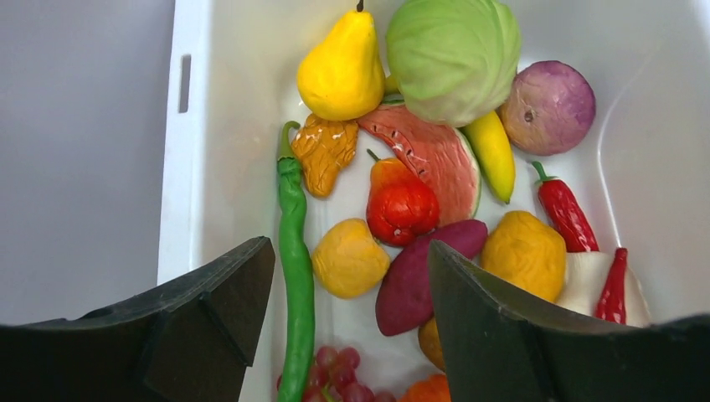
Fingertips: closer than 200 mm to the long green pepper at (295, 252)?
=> Yes.
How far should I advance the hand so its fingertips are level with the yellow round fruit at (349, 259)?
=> The approach-axis offset between the TCP and the yellow round fruit at (349, 259) is 60 mm.
